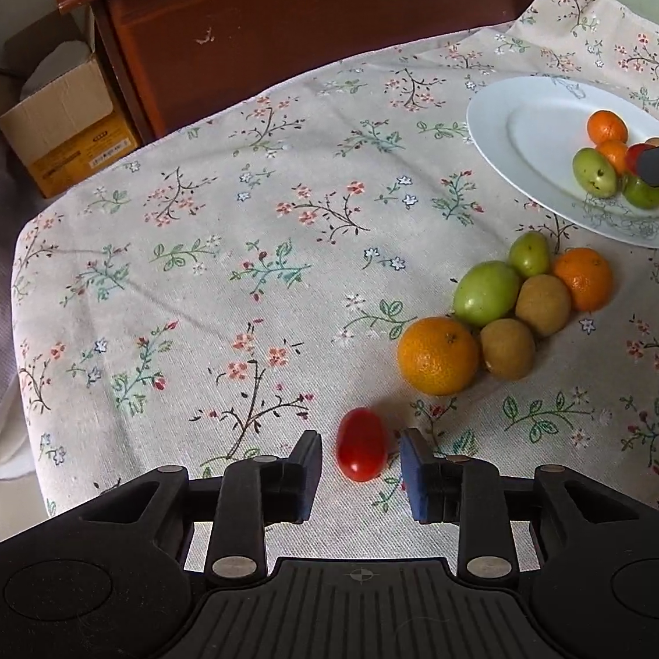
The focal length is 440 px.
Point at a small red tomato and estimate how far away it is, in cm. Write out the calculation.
Position in the image: (360, 451)
Edges: (360, 482), (364, 407)
Span in the image = sqrt((364 - 360)**2 + (482 - 407)**2) = 75 px
Physical span ~ 3.0 cm
Depth = focal length * physical span / span in the image = 440 * 3.0 / 75 = 17.6 cm
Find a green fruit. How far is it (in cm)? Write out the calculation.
Position in the image: (485, 292)
Edges: (458, 284), (515, 303)
Span in the image = sqrt((515 - 458)**2 + (303 - 284)**2) = 60 px
Physical span ~ 2.8 cm
Depth = focal length * physical span / span in the image = 440 * 2.8 / 60 = 20.5 cm
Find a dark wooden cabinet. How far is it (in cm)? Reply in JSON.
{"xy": [303, 21], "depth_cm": 28.8}
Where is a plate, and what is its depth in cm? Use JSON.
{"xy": [508, 126], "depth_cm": 28.1}
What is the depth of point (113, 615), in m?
0.045
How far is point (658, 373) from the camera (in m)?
0.186
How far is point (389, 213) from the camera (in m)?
0.244
